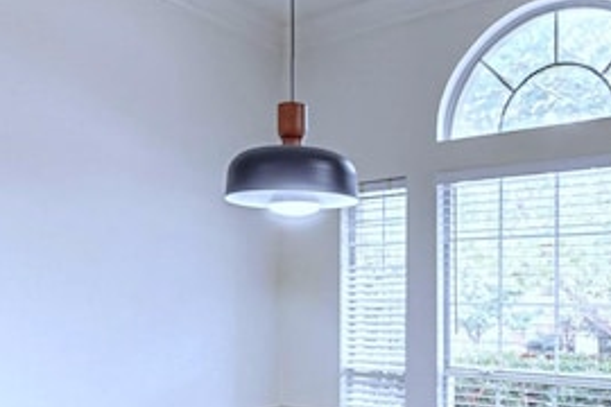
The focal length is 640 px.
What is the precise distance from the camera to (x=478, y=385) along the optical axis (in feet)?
10.2

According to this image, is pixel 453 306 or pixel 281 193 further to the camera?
pixel 453 306

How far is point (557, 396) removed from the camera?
2821 mm

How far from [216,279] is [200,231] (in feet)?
0.90

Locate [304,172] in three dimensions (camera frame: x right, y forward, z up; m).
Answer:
(0.01, 1.83, 0.08)

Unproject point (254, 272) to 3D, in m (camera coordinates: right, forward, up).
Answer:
(-0.28, 3.88, -0.42)

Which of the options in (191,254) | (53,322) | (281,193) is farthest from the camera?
(191,254)

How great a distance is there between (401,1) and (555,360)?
208 cm

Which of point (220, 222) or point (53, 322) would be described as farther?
point (220, 222)

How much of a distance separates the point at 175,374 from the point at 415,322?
1.27 metres

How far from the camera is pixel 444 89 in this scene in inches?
134

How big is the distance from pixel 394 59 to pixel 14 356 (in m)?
2.35

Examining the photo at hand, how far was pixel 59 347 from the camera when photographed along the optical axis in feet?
9.77

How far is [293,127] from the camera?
2.00 metres

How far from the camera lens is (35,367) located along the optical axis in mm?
2892

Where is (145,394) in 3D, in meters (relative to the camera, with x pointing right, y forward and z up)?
(-0.77, 3.27, -0.96)

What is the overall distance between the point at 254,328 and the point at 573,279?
6.19 ft

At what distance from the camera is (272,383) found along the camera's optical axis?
3889 mm

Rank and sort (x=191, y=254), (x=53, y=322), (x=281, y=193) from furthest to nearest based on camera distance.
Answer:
(x=191, y=254)
(x=53, y=322)
(x=281, y=193)

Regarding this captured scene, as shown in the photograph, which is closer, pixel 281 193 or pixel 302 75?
pixel 281 193

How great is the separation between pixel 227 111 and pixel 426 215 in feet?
4.18

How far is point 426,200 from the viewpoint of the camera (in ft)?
11.1

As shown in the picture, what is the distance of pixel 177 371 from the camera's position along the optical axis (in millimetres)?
3416
